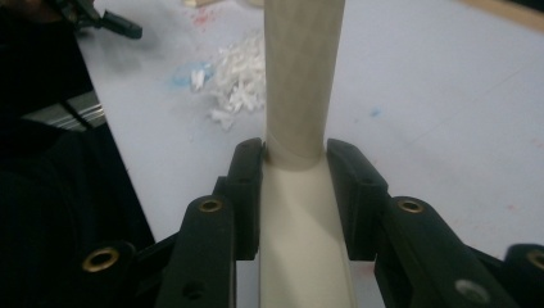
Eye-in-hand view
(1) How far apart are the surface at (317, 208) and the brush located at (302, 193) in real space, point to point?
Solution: 0.7 centimetres
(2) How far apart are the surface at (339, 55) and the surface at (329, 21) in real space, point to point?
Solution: 29.1 centimetres
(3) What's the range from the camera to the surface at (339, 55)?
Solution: 33.8 centimetres
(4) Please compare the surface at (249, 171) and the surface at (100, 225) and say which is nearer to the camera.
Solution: The surface at (249, 171)
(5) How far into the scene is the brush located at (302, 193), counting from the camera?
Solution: 9.1 centimetres
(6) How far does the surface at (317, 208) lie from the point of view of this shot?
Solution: 8.7 centimetres
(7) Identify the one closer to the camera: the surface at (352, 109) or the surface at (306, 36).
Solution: The surface at (306, 36)
